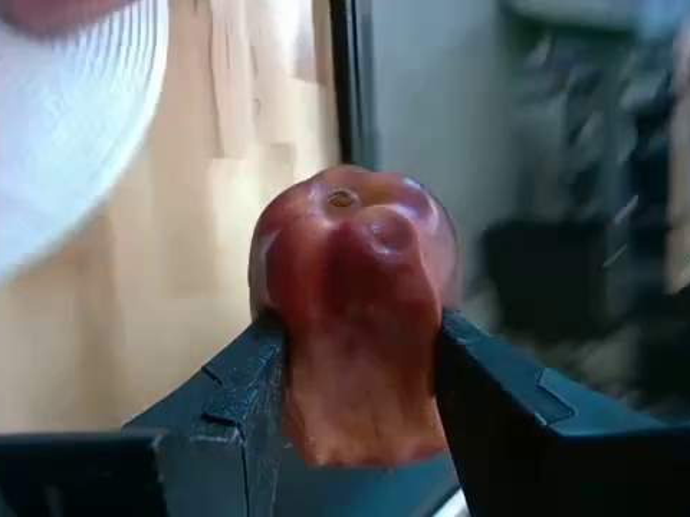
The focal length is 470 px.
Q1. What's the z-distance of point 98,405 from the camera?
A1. 278 mm

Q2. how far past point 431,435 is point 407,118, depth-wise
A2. 1881 mm

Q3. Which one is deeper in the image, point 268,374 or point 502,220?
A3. point 502,220

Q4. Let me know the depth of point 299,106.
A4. 397 mm

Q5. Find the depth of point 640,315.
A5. 2736 mm

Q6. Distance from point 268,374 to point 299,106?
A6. 354 mm

